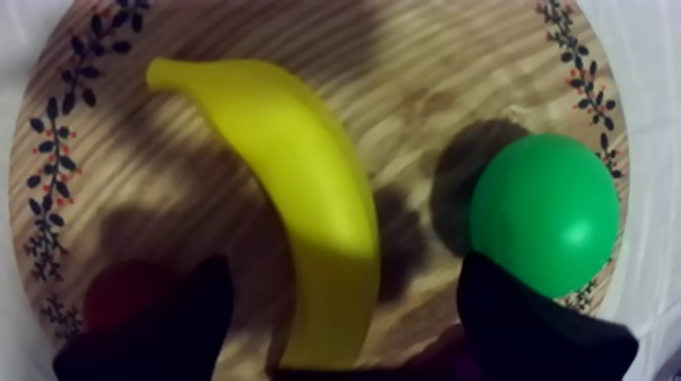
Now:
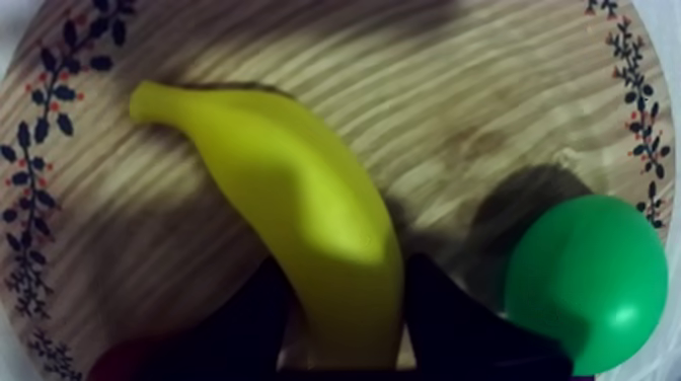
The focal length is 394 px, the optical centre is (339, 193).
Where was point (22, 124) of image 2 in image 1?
[52, 99]
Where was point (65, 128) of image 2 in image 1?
[89, 100]
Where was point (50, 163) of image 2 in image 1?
[74, 131]
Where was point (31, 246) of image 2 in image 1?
[51, 209]
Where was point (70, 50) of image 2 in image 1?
[96, 37]
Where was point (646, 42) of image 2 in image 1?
[574, 9]
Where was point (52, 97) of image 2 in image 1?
[79, 76]
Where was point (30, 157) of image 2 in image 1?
[57, 127]
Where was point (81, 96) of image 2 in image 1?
[104, 74]
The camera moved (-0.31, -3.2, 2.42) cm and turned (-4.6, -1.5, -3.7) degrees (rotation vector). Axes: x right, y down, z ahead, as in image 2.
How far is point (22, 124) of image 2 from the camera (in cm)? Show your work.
In image 1: (52, 99)
Lens distortion: too large to triangulate
Depth by eye ≈ 9.9 cm
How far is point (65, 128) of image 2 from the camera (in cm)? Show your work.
In image 1: (89, 100)
Lens distortion: too large to triangulate
Depth by eye ≈ 10.4 cm
